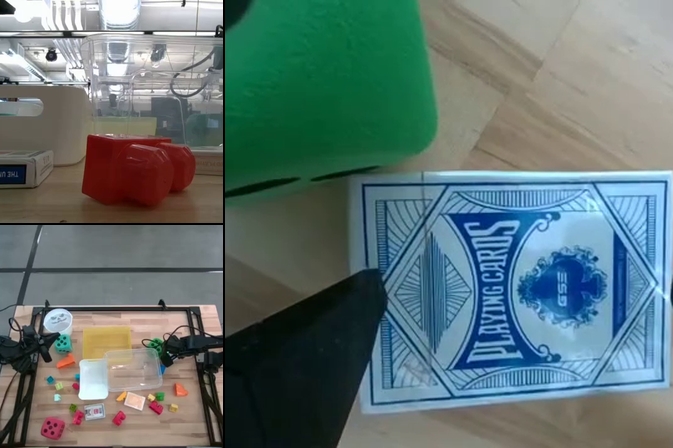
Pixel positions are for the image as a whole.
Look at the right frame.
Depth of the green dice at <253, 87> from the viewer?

4.4 cm.

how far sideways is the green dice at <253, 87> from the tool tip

Left: 3.7 cm.

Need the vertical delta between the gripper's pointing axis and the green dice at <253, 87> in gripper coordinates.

Up: 5.4 cm.

